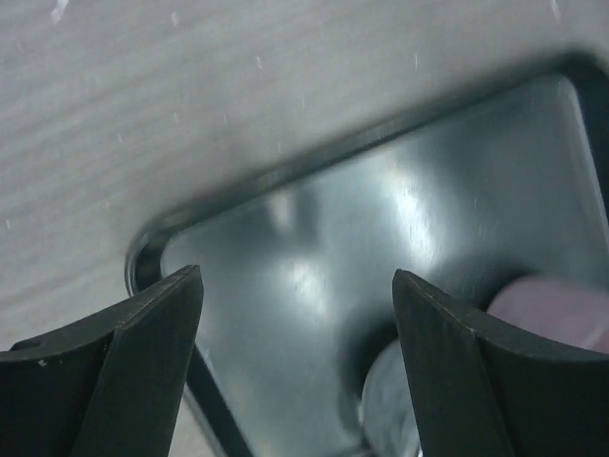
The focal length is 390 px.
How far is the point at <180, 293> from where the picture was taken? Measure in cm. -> about 12.0 centimeters
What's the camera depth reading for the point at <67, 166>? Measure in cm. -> about 22.7 centimeters
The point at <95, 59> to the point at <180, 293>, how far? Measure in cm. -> about 17.7 centimeters
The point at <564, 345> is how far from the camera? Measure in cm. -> about 7.6 centimeters
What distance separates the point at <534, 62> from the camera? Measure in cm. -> about 25.3 centimeters
